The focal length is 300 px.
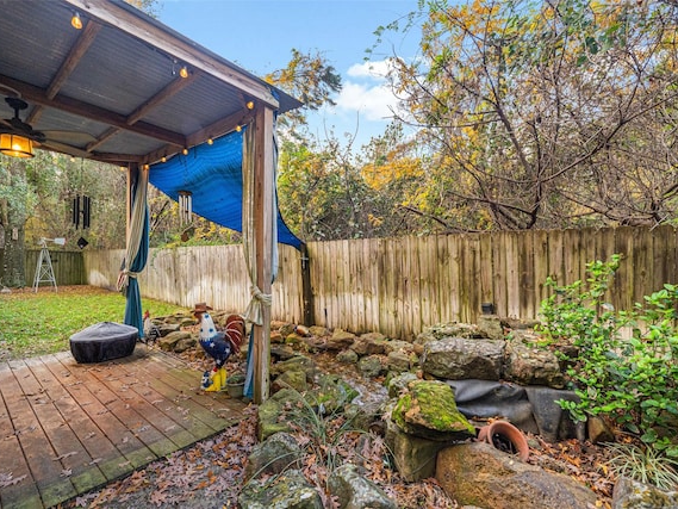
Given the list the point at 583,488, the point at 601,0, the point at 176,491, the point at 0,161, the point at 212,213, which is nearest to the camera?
the point at 583,488

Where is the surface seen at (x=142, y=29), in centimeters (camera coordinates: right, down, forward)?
(-120, -138, 190)

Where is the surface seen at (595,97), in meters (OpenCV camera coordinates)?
(2.11, -1.29, 2.44)

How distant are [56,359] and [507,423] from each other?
4.71 meters

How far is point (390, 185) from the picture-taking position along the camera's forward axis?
531cm

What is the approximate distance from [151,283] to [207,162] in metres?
6.30

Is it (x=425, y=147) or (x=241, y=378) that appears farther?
(x=425, y=147)

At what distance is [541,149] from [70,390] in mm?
4832

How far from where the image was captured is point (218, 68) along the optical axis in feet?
7.48

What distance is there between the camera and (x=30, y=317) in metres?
5.86

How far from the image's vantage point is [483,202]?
10.4 ft

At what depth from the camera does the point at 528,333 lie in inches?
98.6

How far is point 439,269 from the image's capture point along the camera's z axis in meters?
3.53

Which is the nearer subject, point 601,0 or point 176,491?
point 176,491

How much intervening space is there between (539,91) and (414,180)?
87.6 inches

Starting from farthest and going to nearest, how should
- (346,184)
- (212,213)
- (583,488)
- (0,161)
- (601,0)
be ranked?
(0,161)
(346,184)
(212,213)
(601,0)
(583,488)

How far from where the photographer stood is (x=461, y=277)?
11.0 feet

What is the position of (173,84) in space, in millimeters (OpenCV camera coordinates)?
(-1337, -1381, 2502)

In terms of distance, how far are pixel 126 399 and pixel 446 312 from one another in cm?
321

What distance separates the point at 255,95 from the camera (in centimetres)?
248

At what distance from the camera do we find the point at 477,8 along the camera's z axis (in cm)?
279

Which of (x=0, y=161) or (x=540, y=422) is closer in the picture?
(x=540, y=422)

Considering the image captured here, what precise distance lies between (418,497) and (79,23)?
3142 mm
